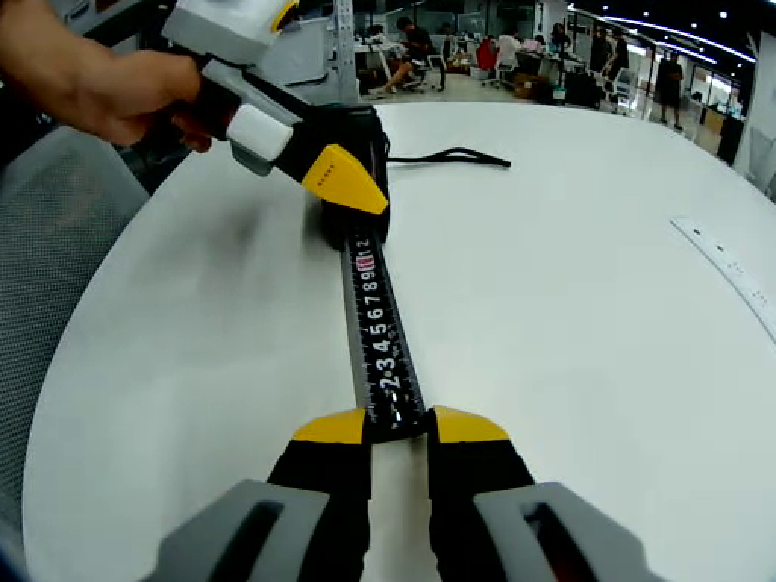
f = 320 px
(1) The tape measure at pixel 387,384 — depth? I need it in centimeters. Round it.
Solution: 12 centimetres.
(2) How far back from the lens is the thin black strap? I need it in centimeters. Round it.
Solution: 34 centimetres.
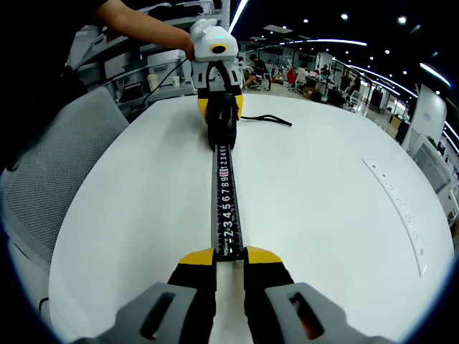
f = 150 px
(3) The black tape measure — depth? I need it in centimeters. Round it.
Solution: 12 centimetres.
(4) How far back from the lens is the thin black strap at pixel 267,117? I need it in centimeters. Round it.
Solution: 35 centimetres.
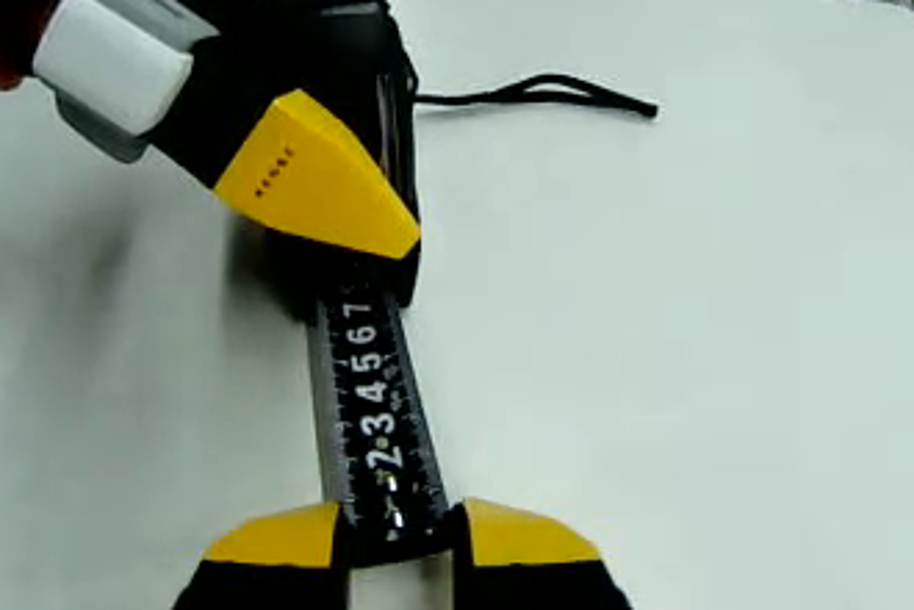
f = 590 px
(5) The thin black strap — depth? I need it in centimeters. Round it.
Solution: 29 centimetres.
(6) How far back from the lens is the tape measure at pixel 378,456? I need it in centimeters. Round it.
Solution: 12 centimetres.
